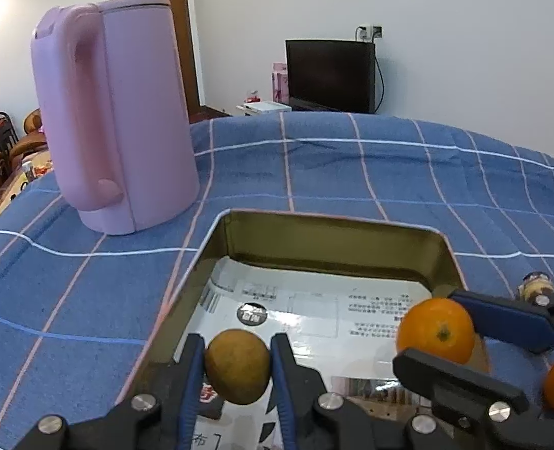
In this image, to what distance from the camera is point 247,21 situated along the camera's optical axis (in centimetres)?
247.1

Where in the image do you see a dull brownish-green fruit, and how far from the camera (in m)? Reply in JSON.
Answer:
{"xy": [237, 367], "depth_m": 0.099}

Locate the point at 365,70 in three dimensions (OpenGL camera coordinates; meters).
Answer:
(0.477, 0.809, -1.440)

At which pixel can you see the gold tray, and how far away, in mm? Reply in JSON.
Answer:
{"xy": [326, 232], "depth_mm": 203}

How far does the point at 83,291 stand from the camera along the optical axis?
0.20 m

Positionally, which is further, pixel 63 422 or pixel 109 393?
pixel 109 393

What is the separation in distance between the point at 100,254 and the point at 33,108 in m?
4.07

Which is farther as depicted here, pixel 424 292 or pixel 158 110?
pixel 158 110

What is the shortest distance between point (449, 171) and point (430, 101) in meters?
1.23

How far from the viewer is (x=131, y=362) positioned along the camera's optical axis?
0.498 feet

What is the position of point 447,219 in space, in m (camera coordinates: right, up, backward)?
(0.176, 0.011, -0.287)

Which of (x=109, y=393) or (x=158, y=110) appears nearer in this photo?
(x=109, y=393)

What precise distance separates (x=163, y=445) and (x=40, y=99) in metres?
0.21

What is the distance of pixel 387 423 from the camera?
0.07 metres

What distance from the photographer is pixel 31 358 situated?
139 mm

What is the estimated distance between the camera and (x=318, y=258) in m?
0.22

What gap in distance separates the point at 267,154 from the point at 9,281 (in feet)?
0.99

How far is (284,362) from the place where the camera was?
3.74 inches

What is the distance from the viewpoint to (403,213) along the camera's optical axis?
293 millimetres
